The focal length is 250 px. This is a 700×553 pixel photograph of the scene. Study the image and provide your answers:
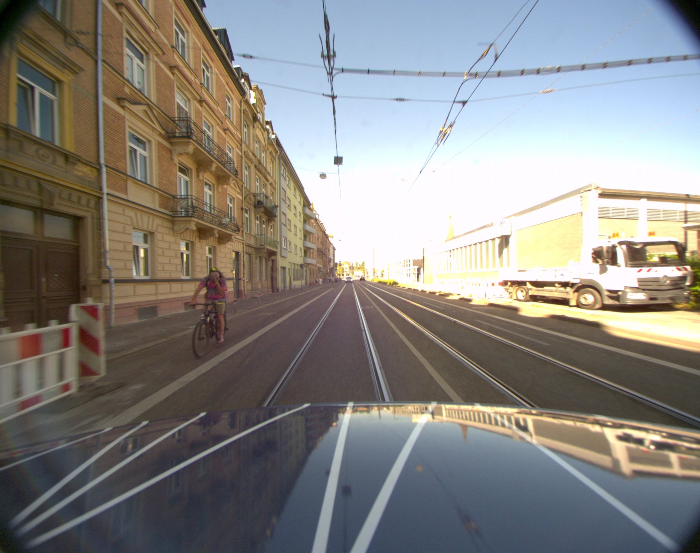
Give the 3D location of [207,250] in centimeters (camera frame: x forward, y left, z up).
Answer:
(1408, 822, 163)

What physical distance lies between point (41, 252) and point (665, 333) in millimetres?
16367

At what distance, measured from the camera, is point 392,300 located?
16.7m

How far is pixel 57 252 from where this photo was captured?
674 centimetres

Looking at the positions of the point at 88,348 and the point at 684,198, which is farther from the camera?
the point at 684,198

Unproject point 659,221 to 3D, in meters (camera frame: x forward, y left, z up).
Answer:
(13.43, -16.85, 3.18)

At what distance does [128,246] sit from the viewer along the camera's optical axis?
336 inches

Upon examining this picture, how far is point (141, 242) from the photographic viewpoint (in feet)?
31.6

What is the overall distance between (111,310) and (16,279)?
2.18 m

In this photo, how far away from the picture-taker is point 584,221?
12.7m

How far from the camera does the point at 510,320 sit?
8.83m

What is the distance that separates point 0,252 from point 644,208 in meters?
24.9

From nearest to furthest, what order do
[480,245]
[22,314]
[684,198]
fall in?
[22,314] < [684,198] < [480,245]

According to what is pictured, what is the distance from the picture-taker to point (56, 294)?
6691mm

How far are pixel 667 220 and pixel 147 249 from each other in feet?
84.9

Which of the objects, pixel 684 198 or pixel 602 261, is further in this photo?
pixel 684 198

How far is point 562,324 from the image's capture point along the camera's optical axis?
26.1ft

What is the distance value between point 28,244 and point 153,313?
4.06 meters

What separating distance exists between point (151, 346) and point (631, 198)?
21.5 metres

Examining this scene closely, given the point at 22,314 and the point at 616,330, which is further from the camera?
the point at 616,330

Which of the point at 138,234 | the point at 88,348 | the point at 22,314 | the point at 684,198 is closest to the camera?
the point at 88,348

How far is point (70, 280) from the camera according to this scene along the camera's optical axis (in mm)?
7034

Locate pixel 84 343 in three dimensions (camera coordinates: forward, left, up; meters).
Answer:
(3.32, 3.60, -0.87)
